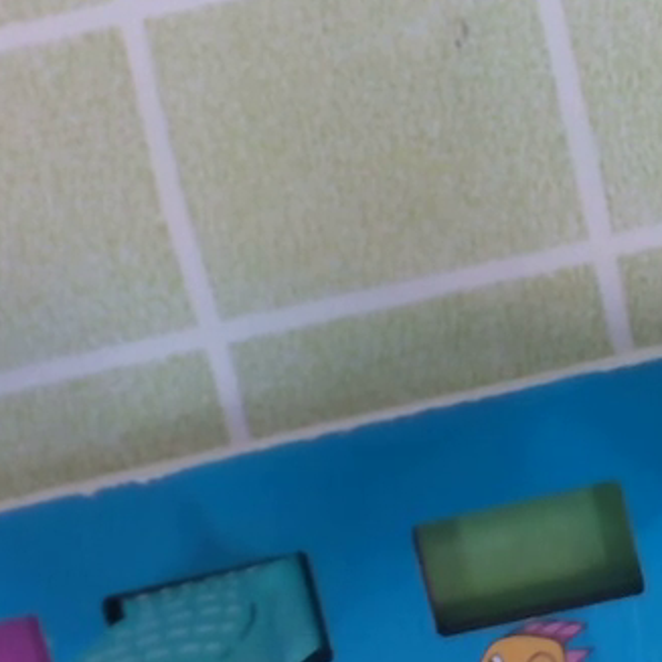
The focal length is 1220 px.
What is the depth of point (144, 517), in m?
0.14
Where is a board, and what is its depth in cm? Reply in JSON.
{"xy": [420, 458], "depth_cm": 13.9}
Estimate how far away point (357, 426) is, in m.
0.14
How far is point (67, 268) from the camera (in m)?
0.14
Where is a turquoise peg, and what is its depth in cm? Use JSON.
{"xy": [177, 658], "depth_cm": 12.1}
